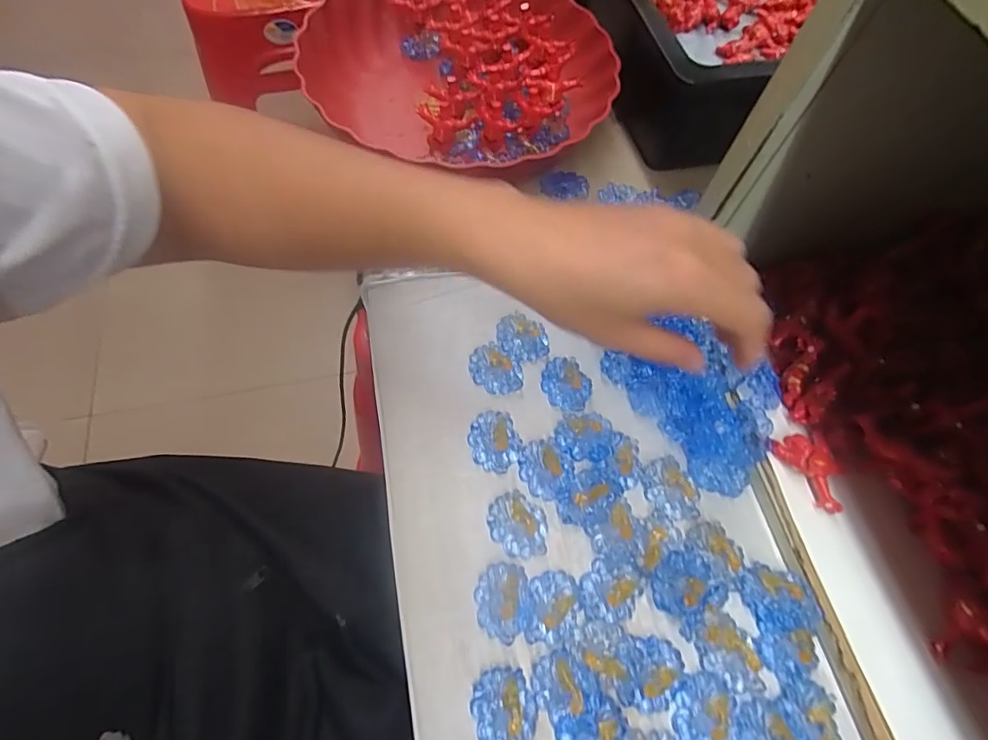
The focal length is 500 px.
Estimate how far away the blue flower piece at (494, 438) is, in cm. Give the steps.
Opposite edges: (494, 410), (494, 473)
Actual size ≈ 3.8 cm
Apparent size = 473 - 410 = 63 px
Distance = focal length × actual size / apparent size = 500 × 3.8 / 63 = 30.2 cm
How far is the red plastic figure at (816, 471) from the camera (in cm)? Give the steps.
Opposite edges: (778, 439), (840, 512)
Actual size ≈ 5.4 cm
Apparent size = √((840 - 778)² + (512 - 439)²) = 96 px
Distance = focal length × actual size / apparent size = 500 × 5.4 / 96 = 28.1 cm
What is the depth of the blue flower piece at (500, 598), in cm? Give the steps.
Opposite edges: (515, 564), (502, 643)
Actual size ≈ 4.2 cm
Apparent size = √((515 - 502)² + (643 - 564)²) = 80 px
Distance = focal length × actual size / apparent size = 500 × 4.2 / 80 = 26.2 cm
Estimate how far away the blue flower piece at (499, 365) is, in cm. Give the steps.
Opposite edges: (471, 352), (519, 390)
Actual size ≈ 3.9 cm
Apparent size = √((519 - 471)² + (390 - 352)²) = 61 px
Distance = focal length × actual size / apparent size = 500 × 3.9 / 61 = 32.0 cm
